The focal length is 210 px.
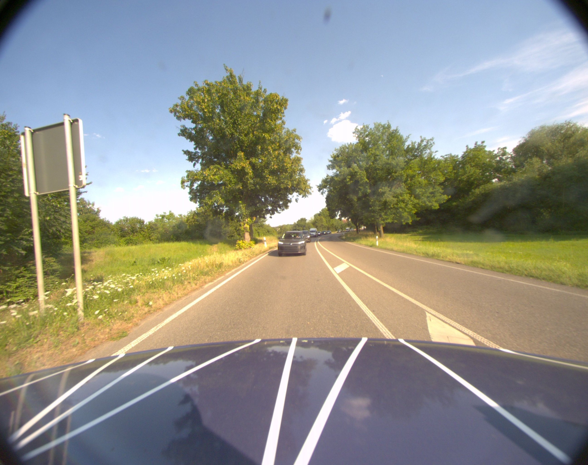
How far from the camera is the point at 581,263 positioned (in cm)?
1016

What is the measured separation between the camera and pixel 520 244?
19.1 meters

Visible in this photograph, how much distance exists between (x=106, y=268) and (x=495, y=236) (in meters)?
39.6

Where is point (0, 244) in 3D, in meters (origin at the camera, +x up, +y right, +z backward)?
(-0.21, -6.52, -4.57)

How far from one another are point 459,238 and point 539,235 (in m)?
7.04

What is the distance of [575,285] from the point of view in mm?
5480

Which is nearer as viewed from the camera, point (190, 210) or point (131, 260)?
point (131, 260)

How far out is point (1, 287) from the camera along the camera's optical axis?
4.83 metres

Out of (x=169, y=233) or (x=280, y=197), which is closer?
(x=280, y=197)

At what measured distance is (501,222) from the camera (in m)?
31.3

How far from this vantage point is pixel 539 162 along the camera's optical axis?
37239mm

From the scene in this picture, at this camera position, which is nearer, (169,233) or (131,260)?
(131,260)

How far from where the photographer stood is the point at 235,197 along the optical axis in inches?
701

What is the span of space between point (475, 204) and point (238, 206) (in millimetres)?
38538

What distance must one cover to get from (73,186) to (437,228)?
185 ft

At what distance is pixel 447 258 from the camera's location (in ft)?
33.9

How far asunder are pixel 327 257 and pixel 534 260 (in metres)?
11.7

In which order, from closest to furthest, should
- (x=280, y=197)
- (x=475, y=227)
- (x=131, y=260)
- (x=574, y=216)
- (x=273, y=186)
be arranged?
(x=131, y=260)
(x=273, y=186)
(x=280, y=197)
(x=574, y=216)
(x=475, y=227)

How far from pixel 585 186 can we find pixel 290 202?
35.2 metres

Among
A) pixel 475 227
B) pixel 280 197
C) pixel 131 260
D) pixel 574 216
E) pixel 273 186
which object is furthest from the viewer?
pixel 475 227

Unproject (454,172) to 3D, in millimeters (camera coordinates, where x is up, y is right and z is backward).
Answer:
(13303, 33937, -43910)

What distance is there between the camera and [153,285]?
6.08m

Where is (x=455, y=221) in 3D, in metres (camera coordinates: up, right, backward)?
(2.92, 36.76, -47.33)
